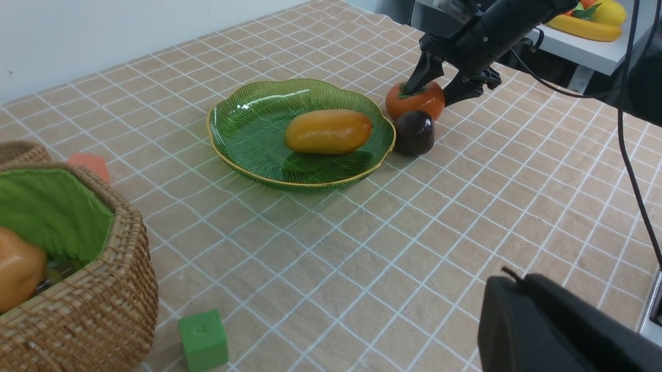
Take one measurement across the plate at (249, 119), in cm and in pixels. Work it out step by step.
Actual size ≈ 24.5 cm
Edge pixels: (211, 142), (394, 128)
Apparent size = sqrt((394 - 211)^2 + (142 - 128)^2) = 184 px
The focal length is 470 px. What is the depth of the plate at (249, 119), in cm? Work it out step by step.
Distance from the camera = focal length * actual size / apparent size = 470 * 24.5 / 184 = 62.6 cm
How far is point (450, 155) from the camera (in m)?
0.70
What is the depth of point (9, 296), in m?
0.36
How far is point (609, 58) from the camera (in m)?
1.11
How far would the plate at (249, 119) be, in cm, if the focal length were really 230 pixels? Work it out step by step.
Distance from the camera = focal length * actual size / apparent size = 230 * 24.5 / 184 = 30.6 cm
